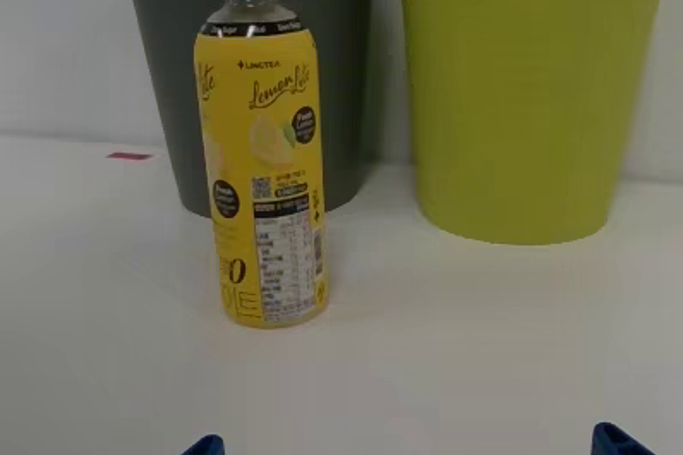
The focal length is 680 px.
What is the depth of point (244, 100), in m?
0.329
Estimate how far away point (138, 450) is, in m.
0.298
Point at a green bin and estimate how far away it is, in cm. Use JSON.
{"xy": [531, 64], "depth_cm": 43.8}
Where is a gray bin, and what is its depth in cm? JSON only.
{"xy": [333, 47], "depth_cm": 49.3}
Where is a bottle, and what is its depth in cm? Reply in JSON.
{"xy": [261, 158], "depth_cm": 34.3}
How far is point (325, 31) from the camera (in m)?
0.482
